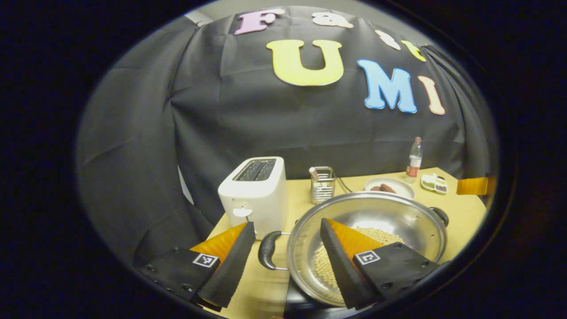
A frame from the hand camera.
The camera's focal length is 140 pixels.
[request] how much deeper in the frame is point (269, 84) than point (355, 211)
A. 11.2 centimetres
B. 24.5 centimetres
[reply] B. 24.5 centimetres
[request] Pick the farther one: the white toaster near (254, 190) or point (194, 210).
A. the white toaster near (254, 190)
B. point (194, 210)
[reply] B. point (194, 210)
[request] the depth at point (361, 93)?
A. 21.8 centimetres
B. 48.4 centimetres
C. 72.2 centimetres
D. 32.5 centimetres
[reply] B. 48.4 centimetres
[request] Determine the additional camera distance of point (205, 149) over the steel pot near (390, 217).
A. 36.0 centimetres
B. 23.7 centimetres
[reply] A. 36.0 centimetres
[request] How far would I have to move to get from the steel pot near (390, 217) to the white toaster near (254, 190) in a straight line?
A. 86.3 centimetres
B. 28.7 centimetres
C. 149.7 centimetres
D. 49.8 centimetres
[reply] B. 28.7 centimetres
